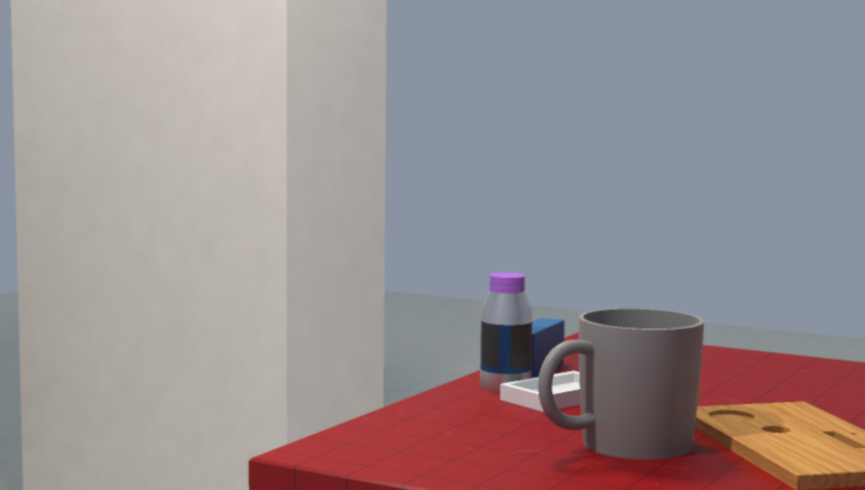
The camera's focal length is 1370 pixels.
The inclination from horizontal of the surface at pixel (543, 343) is 90°.
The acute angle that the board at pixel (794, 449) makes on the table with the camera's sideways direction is 77°.
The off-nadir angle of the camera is 83°.
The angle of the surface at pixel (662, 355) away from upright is 2°.
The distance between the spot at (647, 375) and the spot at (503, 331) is 228 millimetres.
